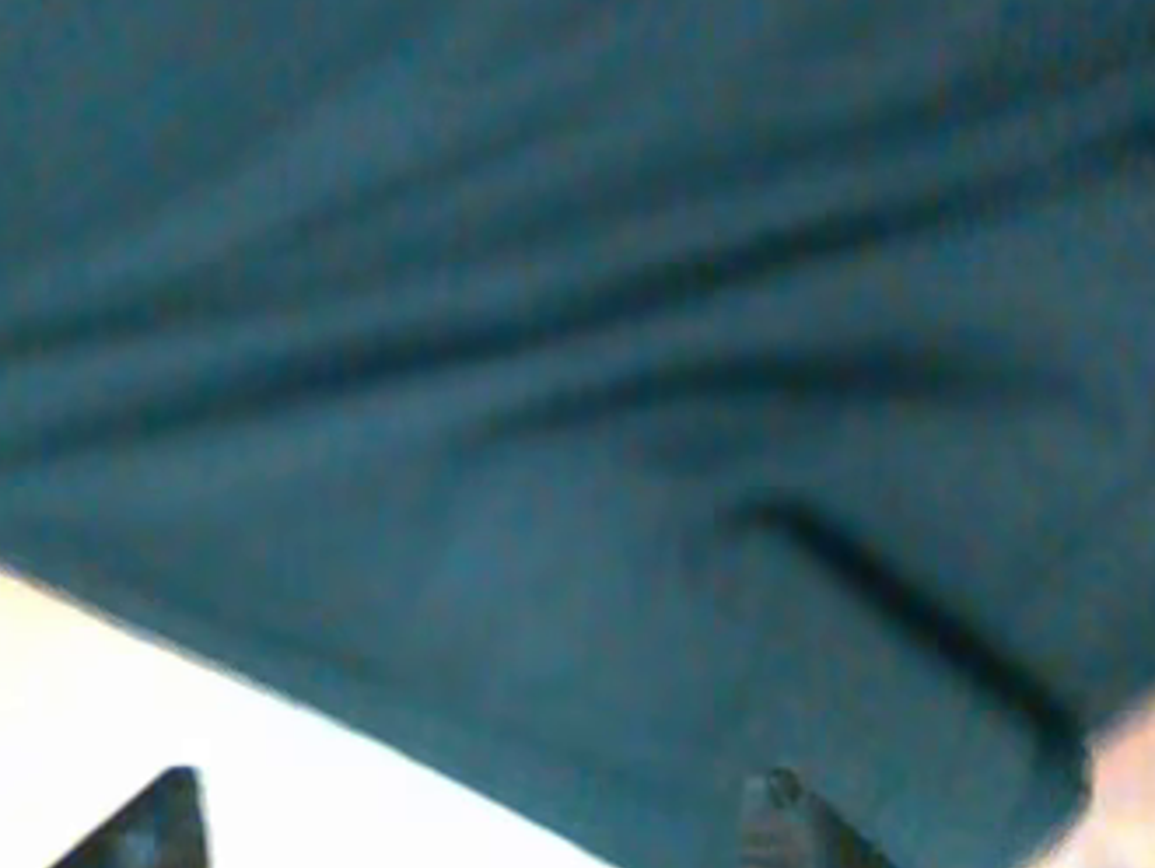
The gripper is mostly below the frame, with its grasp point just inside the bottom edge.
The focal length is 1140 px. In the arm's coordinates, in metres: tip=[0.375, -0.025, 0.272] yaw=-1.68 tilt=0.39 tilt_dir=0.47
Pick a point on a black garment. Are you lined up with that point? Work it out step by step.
Black garment: pixel (666, 281)
Going straight down, the gripper lands at: (676, 460)
Offset right in the picture ≈ -0.004 m
Offset up in the picture ≈ 0.057 m
Picture right, in the arm's axes = (cos(yaw), sin(yaw)) = (cos(-1.68), sin(-1.68)) = (-0.109, -0.994)
Picture up, in the arm's axes = (-sin(yaw), cos(yaw)) = (0.994, -0.109)
Move = offset right × picture right + offset up × picture up = -0.004 × (-0.109, -0.994) + 0.057 × (0.994, -0.109) = (0.057, -0.002) m
New position = tip + move = (0.375, -0.025) + (0.057, -0.002) = (0.432, -0.027) m
Length of the move = √(0.057² + (-0.002)²) = 0.057 m
Lined up (within 0.02 m)? 0.057 ≥ 0.02, so no
